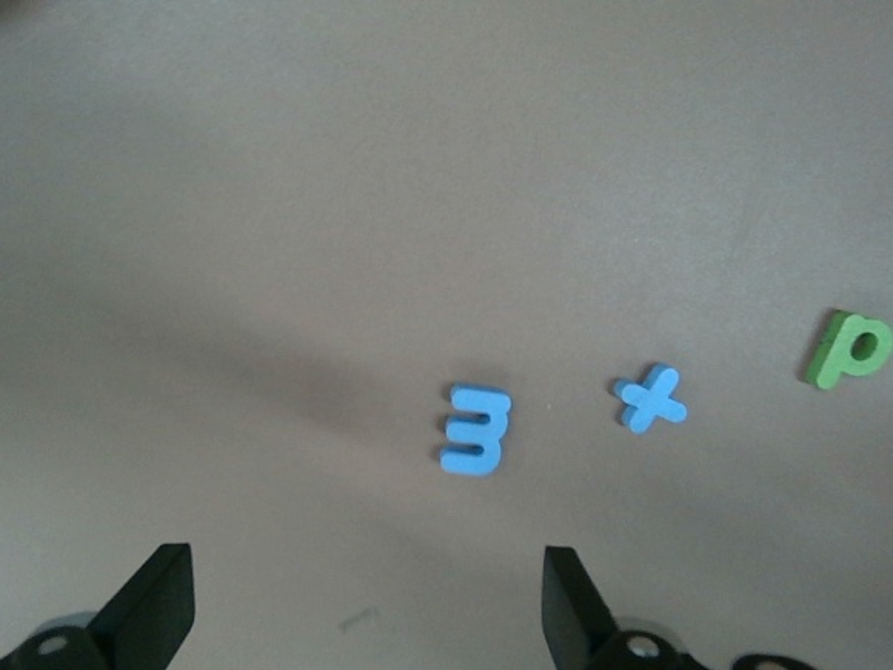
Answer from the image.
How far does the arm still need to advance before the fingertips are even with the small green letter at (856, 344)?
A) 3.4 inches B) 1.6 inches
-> A
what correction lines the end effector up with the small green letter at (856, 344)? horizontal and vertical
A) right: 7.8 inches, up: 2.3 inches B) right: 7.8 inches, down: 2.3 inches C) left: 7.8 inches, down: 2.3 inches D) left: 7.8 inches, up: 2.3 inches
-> A
